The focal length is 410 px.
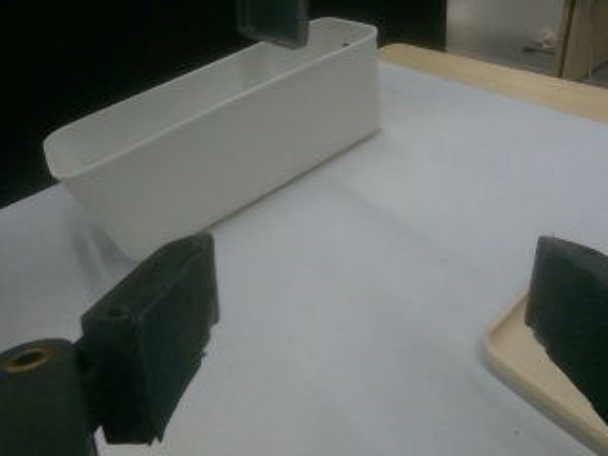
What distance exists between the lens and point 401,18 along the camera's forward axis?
4.083ft

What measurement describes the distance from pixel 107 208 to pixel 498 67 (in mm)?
465

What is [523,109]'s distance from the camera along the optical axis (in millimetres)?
377

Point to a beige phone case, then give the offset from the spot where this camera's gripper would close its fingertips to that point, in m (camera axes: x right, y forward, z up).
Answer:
(531, 365), offset (0.100, 0.091, -0.062)

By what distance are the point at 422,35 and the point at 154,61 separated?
863 millimetres

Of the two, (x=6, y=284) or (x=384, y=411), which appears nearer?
(x=384, y=411)

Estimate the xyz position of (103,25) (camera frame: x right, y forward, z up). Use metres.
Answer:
(-0.390, 0.832, 0.396)

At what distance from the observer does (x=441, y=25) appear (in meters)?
1.341

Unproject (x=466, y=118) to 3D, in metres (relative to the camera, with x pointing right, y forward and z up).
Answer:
(0.157, 0.387, 0.105)

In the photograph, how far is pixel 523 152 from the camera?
0.330 m

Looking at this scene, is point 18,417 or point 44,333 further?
point 44,333

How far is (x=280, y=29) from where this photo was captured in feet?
1.090

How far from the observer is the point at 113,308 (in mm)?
68

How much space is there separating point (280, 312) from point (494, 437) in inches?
5.56

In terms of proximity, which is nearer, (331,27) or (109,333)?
(109,333)

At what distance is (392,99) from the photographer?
44.6 centimetres

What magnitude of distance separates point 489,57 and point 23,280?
2169mm

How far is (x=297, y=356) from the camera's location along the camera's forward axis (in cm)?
24.3
